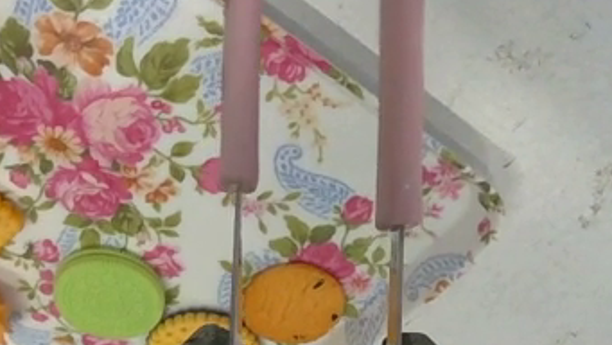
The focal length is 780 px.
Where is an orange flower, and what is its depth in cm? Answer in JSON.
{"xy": [70, 40], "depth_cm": 25.3}
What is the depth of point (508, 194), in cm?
29.5
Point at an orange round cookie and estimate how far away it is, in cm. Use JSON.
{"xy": [291, 299], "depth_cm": 31.4}
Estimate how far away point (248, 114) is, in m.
0.127
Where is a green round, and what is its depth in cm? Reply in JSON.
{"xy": [106, 291], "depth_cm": 30.9}
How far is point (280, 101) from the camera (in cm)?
26.7
